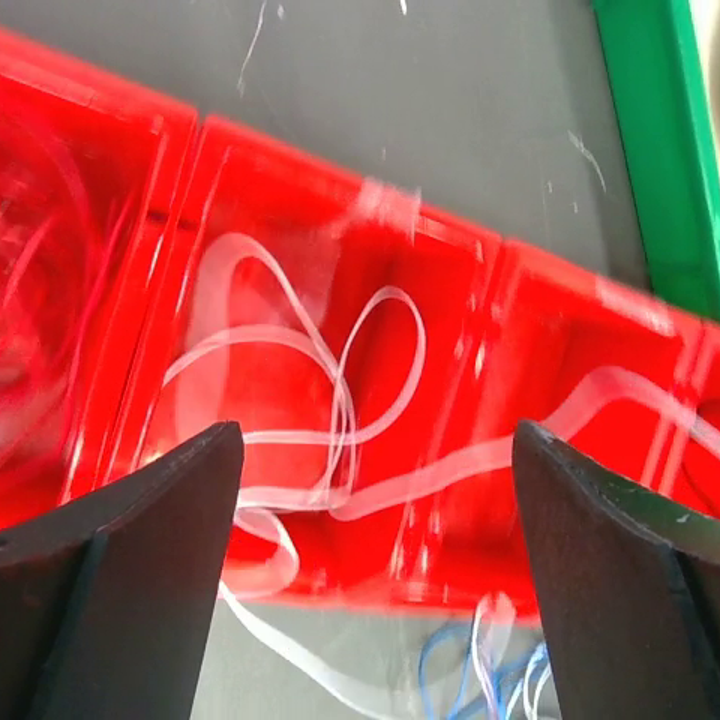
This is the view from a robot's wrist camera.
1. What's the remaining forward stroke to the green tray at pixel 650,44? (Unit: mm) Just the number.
231
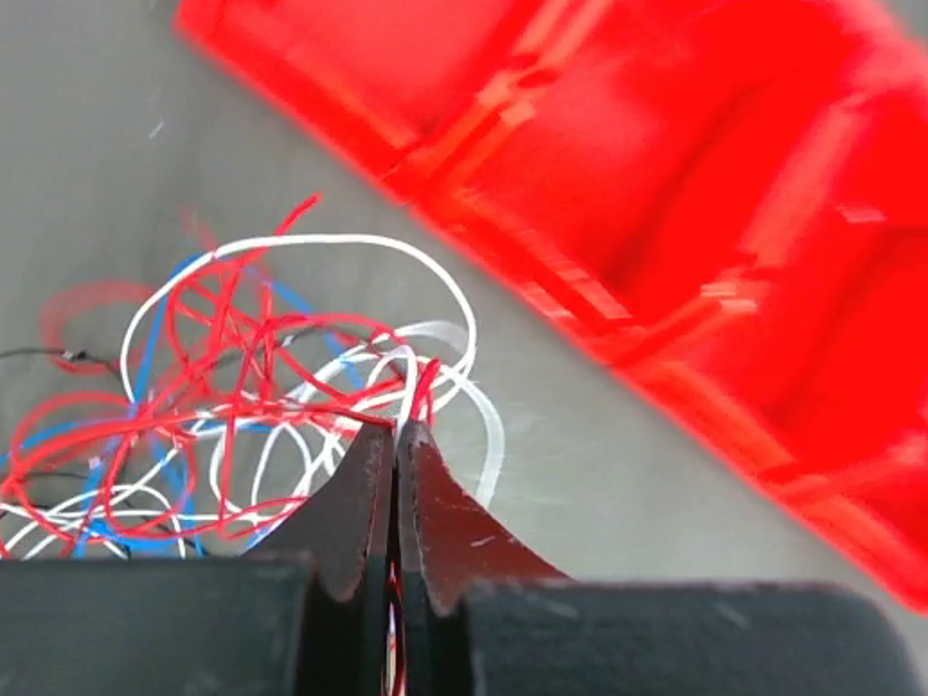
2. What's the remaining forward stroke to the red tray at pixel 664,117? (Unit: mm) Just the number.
250
